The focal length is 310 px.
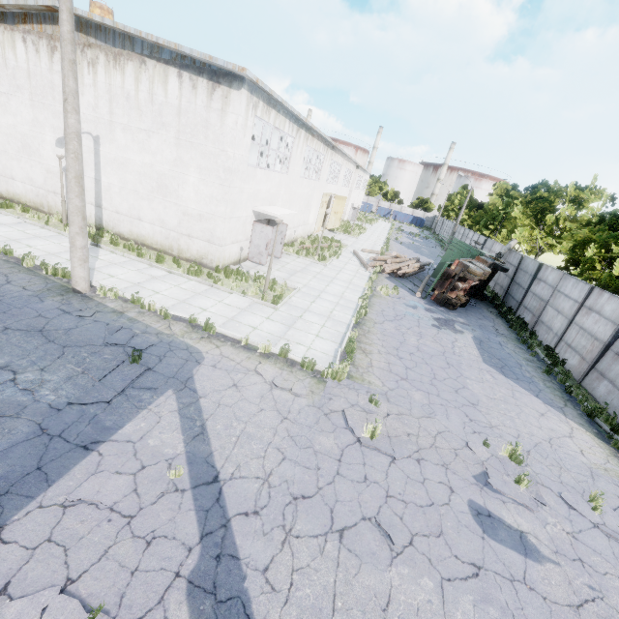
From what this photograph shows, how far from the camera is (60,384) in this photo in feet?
21.6

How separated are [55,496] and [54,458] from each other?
0.73m

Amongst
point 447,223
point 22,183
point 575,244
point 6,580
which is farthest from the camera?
point 447,223

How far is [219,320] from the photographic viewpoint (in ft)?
35.1

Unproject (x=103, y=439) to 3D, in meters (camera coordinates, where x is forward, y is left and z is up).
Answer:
(5.69, 3.78, -2.39)

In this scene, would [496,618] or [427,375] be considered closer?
[496,618]

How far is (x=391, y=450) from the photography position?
7078 mm

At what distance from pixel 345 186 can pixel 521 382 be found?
36.2 meters

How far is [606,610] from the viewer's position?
16.7ft

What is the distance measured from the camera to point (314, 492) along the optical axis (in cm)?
573

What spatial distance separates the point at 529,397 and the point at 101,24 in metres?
22.0

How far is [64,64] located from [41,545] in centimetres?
1027

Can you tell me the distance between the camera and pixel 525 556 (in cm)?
559

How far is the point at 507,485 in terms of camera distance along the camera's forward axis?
22.9 ft

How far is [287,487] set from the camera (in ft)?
18.7

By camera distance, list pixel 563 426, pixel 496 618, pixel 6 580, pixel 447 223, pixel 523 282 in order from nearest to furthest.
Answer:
pixel 6 580 → pixel 496 618 → pixel 563 426 → pixel 523 282 → pixel 447 223

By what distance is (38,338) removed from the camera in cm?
769

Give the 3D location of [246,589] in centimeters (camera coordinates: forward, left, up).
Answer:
(420, 86, -380)

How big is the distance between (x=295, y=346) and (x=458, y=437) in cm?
535

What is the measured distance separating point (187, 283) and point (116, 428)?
25.5ft

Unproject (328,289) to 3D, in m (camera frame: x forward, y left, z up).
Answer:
(16.52, -1.01, 1.06)

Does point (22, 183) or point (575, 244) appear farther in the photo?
point (575, 244)

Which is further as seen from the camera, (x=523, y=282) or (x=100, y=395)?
(x=523, y=282)
